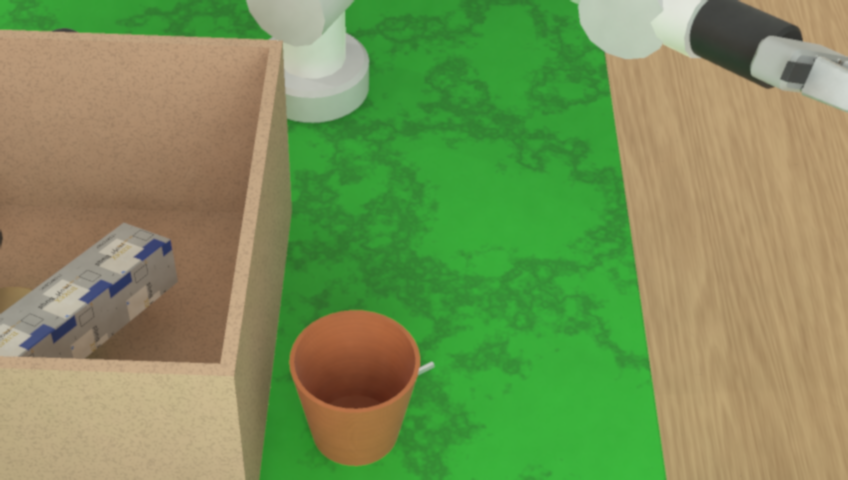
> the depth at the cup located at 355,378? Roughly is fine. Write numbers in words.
ninety-four centimetres
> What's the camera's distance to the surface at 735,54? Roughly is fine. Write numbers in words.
one hundred centimetres
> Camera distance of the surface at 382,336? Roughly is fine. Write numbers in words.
ninety-one centimetres
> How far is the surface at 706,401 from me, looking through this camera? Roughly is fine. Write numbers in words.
one hundred ninety centimetres
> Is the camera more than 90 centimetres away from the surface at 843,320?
yes
